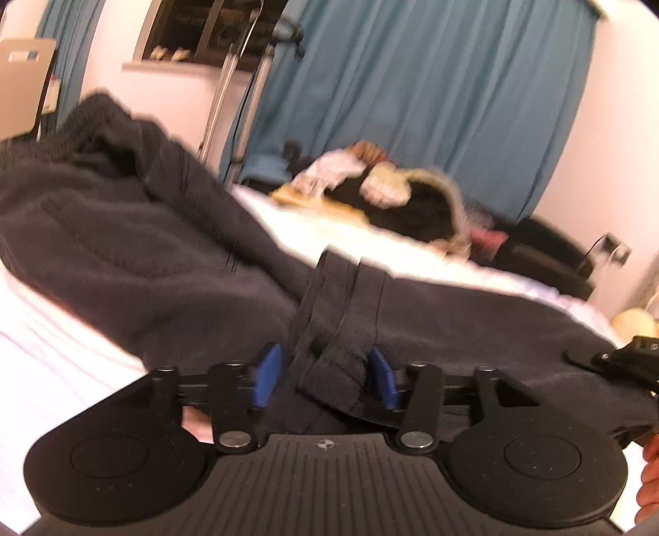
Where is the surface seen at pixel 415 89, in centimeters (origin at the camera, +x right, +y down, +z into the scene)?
(42.5, -87.5, 121.3)

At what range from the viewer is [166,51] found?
1.137m

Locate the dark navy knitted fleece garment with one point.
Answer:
(136,247)

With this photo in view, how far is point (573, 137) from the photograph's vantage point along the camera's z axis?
1.297 m

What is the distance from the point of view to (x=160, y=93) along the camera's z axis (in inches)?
45.16

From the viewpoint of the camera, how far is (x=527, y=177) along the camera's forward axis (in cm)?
145.8

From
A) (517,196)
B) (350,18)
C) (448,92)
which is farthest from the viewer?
(517,196)

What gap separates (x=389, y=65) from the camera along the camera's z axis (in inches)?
45.23

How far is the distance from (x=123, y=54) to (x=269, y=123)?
933 mm

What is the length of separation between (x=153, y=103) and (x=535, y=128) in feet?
6.694

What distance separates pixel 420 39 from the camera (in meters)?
1.086

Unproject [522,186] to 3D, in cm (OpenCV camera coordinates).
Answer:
(115.8, -52.5, 148.7)

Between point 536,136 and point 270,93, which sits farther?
point 536,136

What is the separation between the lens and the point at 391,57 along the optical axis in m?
1.125

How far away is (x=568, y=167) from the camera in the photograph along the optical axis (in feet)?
4.455

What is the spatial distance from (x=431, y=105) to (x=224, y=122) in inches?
37.37

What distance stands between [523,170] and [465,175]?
1.389 feet

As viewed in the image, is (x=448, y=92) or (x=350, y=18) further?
(x=448, y=92)

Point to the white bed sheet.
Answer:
[53,358]
